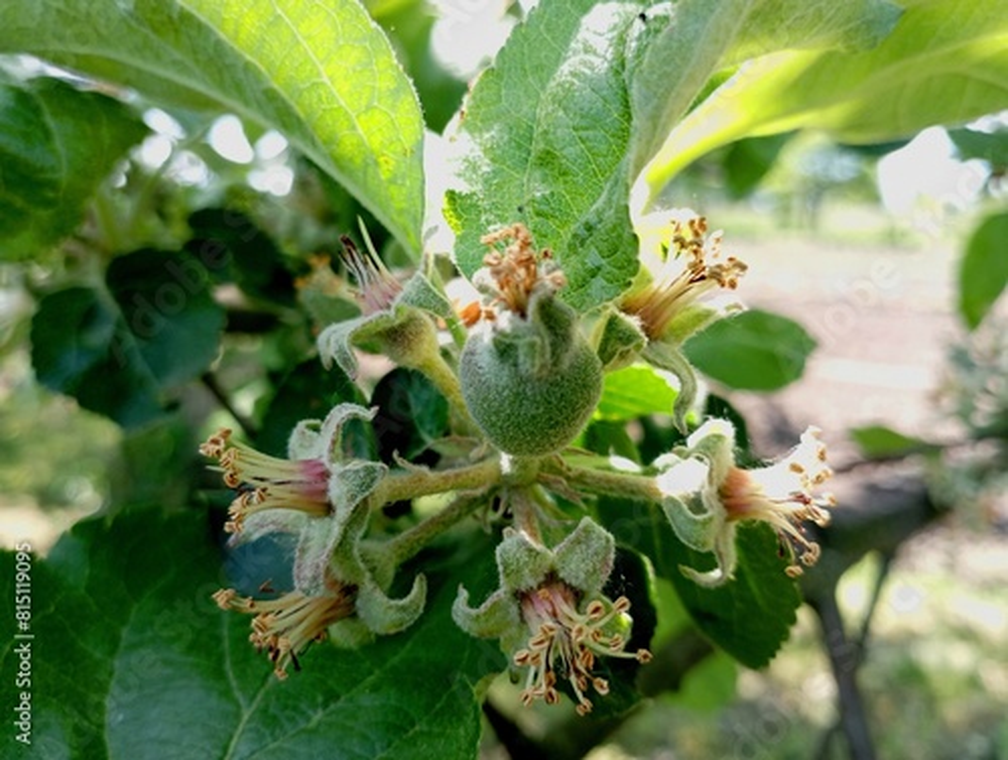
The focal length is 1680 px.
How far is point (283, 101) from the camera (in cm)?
16.9
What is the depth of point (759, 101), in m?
0.173
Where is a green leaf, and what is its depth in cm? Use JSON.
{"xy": [730, 603], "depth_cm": 19.4}
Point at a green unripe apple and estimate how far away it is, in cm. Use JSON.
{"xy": [531, 377], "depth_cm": 14.9}
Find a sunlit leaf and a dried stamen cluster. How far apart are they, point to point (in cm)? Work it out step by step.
Sunlit leaf: pixel (634, 394), depth ≈ 18.2 cm
Dried stamen cluster: pixel (289, 621), depth ≈ 16.2 cm
Offset in the image plane ≈ 4.1 cm
Depth offset = 18.2 - 16.2 = 2.0 cm
Total distance = √(offset in the image plane² + depth offset²) = √(4.1² + 2.0²) = 4.6 cm
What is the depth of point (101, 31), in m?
0.172
